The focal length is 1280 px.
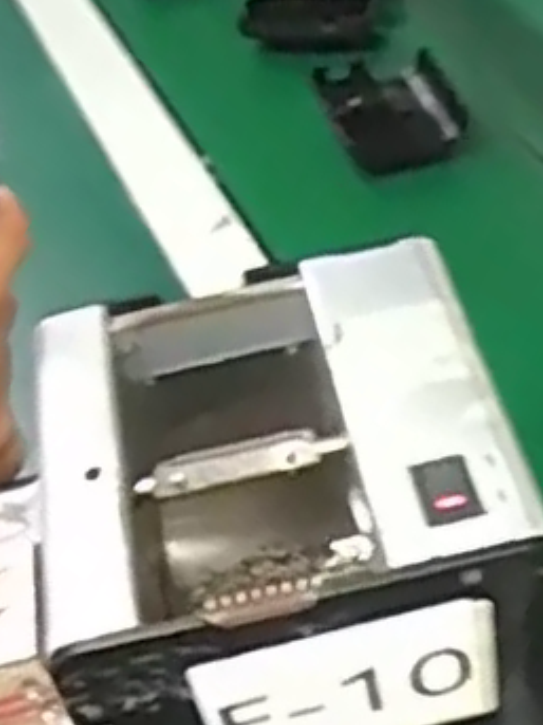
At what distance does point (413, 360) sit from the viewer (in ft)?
1.145

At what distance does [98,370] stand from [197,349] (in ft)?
0.133

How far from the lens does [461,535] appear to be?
303 mm

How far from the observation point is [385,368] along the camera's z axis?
1.139ft

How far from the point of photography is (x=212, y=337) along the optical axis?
396mm

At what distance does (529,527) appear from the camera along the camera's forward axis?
302 mm

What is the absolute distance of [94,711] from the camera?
0.309 meters

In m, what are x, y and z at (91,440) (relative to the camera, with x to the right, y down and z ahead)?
(-0.048, 0.021, 0.342)

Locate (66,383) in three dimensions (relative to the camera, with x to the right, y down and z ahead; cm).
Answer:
(-5.7, 0.6, 36.1)

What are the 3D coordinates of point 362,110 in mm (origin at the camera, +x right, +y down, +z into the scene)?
(49, -135, 694)

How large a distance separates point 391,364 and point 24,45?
0.691m

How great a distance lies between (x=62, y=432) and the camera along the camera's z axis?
346 millimetres

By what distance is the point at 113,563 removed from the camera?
0.314m

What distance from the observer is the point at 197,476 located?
0.351m
